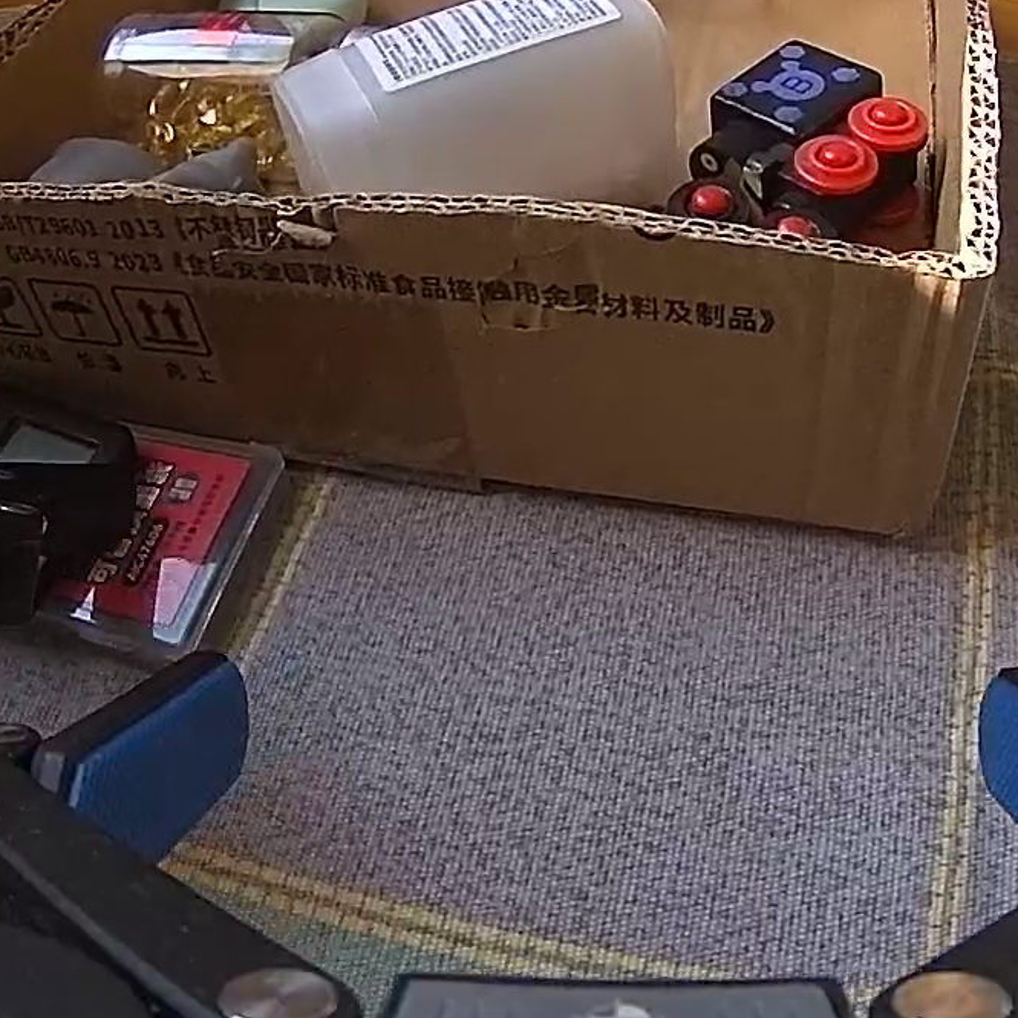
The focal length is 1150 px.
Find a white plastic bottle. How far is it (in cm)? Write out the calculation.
Location: (531, 91)
Edges: (282, 124), (673, 80)
Apparent span = sqrt((673 - 282)**2 + (124 - 80)**2) = 393 px
Actual span ~ 8.6 cm
Distance = focal length * actual span / apparent span = 1150 * 8.6 / 393 = 25.2 cm
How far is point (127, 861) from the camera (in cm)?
6.9
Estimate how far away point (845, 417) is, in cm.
21.1
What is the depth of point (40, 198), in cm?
21.0
